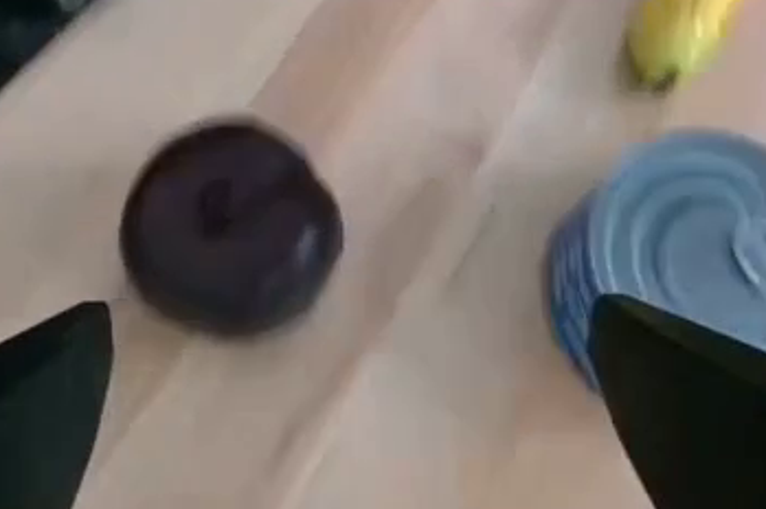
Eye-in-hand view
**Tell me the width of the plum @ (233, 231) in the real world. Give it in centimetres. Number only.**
5.1

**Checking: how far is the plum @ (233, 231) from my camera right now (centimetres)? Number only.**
16.4

